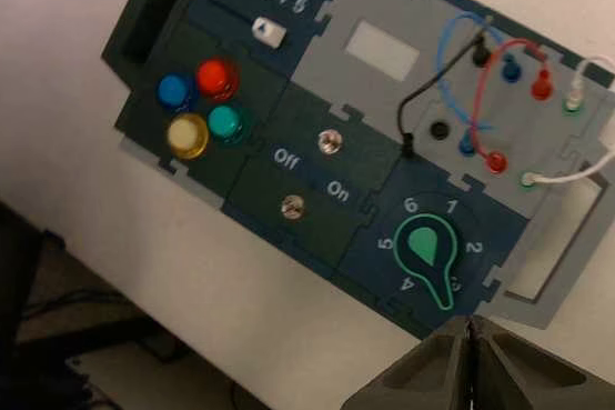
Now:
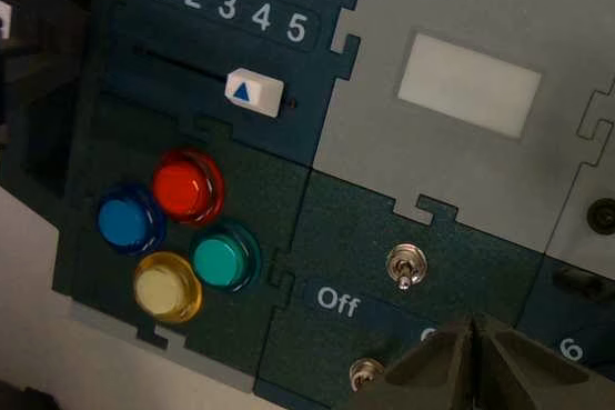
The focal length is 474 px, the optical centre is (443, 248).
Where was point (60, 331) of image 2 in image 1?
[87, 187]
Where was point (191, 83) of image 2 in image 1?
[234, 23]
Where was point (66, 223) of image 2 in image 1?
[137, 86]
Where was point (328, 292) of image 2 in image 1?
[282, 152]
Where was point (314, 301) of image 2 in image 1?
[272, 156]
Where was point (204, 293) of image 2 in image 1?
[208, 142]
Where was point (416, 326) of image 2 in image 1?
[327, 178]
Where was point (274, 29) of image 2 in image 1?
[287, 3]
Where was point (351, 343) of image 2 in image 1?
[287, 184]
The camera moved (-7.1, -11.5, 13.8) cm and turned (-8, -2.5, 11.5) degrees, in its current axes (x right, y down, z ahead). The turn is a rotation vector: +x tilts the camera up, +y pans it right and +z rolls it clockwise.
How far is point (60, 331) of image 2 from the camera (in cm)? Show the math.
Same point in image 1: (87, 187)
Lens distortion: small
Without the rotation = (87, 187) rotated by (8, 2.5, -11.5) degrees = (101, 192)
Shift in y = 192 - 331 = -139 px
Pixels from centre = 192 - 248 = -56 px
Depth = (focal length * move down - pixels from centre * move ahead) / shift = (474 * (-11.5) - (-56) * 13.8) / (-139) = (-5451 - (-772.8)) / (-139) = -4678.2 / (-139) = 33.7 cm
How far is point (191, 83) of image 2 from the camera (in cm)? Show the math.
Same point in image 1: (234, 23)
Lens distortion: small
Without the rotation = (234, 23) rotated by (8, 2.5, -11.5) degrees = (195, -10)
Shift in y = -10 - 83 = -93 px
Pixels from centre = -10 - 248 = -258 px
Depth = (focal length * move down - pixels from centre * move ahead) / shift = (474 * (-11.5) - (-258) * 13.8) / (-93) = (-5451 - (-3560.4)) / (-93) = -1890.6 / (-93) = 20.3 cm
